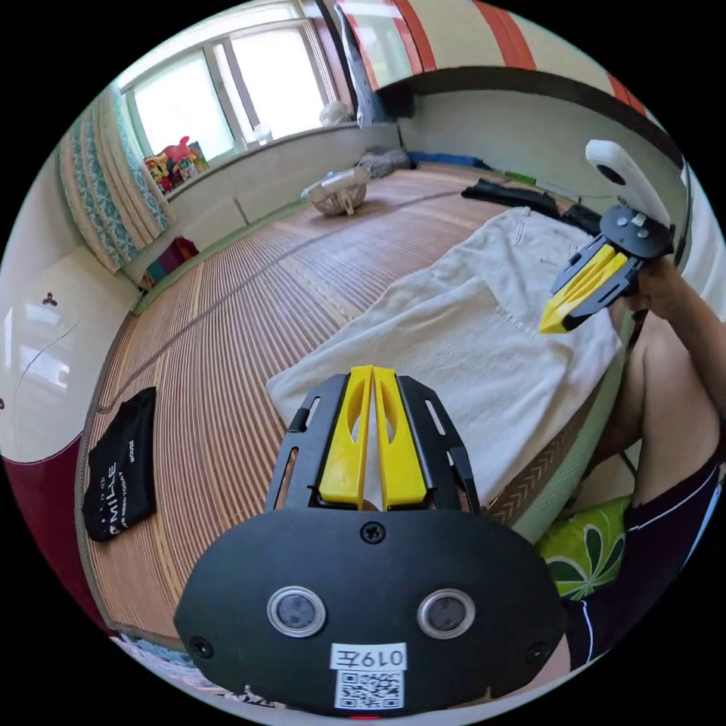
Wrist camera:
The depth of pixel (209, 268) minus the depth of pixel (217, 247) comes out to -0.303 m.
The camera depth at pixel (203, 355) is 0.514 m.
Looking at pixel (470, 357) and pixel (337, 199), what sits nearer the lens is pixel (470, 357).
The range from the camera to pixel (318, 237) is 0.793 m.
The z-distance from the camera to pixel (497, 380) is 0.299 m.
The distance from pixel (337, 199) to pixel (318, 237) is 0.399 m.
